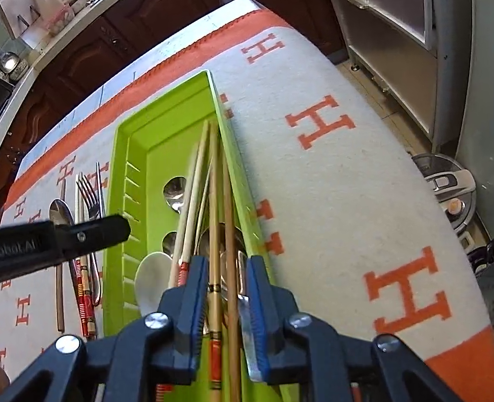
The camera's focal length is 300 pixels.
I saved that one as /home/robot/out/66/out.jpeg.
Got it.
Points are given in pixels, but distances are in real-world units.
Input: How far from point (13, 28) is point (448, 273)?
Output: approximately 1403 mm
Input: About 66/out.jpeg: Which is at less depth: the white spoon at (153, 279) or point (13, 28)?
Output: the white spoon at (153, 279)
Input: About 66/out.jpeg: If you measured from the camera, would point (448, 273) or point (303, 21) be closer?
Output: point (448, 273)
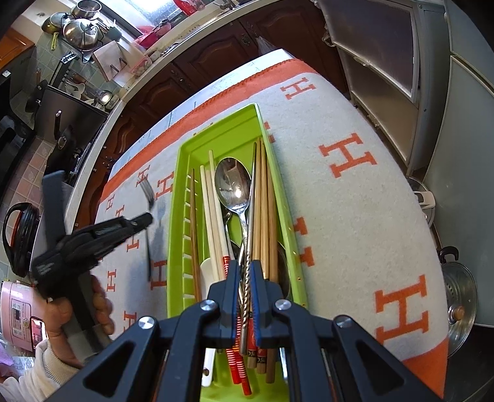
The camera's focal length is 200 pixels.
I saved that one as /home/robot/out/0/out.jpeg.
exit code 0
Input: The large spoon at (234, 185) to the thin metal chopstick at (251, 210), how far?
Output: approximately 36 mm
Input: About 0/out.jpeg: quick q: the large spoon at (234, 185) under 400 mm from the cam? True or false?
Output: true
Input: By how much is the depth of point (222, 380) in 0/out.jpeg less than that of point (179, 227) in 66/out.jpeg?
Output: 83 mm
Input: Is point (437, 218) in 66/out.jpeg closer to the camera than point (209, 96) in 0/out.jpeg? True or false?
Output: true
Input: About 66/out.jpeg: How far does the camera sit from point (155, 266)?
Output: approximately 210 mm
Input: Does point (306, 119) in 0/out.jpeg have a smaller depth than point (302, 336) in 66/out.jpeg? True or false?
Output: false
